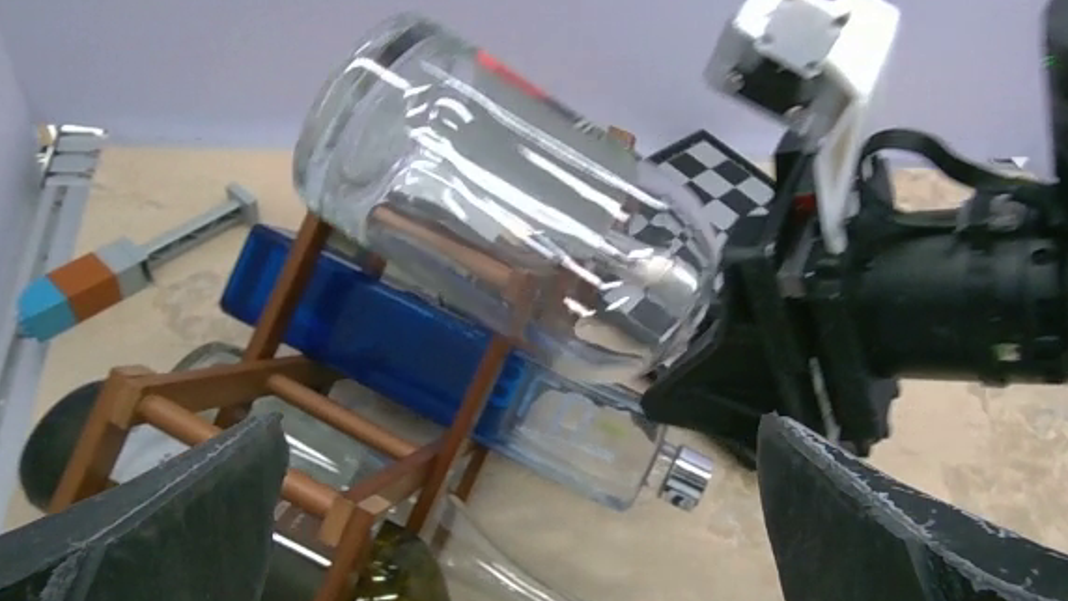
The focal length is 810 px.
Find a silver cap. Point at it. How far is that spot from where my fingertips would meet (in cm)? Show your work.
Where the fingertips would meet: at (521, 428), depth ≈ 14.8 cm
Silver cap: at (688, 475), depth ≈ 45.5 cm
Forward = object depth − fingertip depth = 45.5 − 14.8 = 30.7 cm
Right of the fingertips ≈ 7.7 cm
Down from the fingertips ≈ 7.7 cm
Distance = √(forward² + right² + down²) = √(30.7² + 7.7² + 7.7²) = 32.6 cm
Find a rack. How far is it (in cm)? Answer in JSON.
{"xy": [159, 400], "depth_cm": 33.4}
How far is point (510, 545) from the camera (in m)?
0.573
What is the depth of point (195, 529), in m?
0.108
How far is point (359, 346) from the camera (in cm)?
47.7
